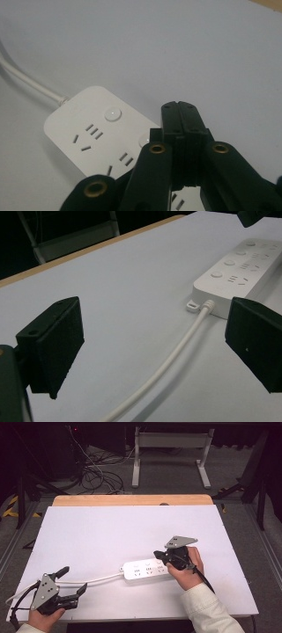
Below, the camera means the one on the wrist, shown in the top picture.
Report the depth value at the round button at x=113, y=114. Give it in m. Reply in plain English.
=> Along the camera's viewing axis, the round button at x=113, y=114 is 0.171m out.
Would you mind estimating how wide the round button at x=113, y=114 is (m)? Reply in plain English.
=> A gripper closing on the round button at x=113, y=114 needs an opening of about 0.015m.
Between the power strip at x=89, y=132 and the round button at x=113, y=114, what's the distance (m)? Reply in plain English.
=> From the power strip at x=89, y=132 to the round button at x=113, y=114 it is 0.025m.
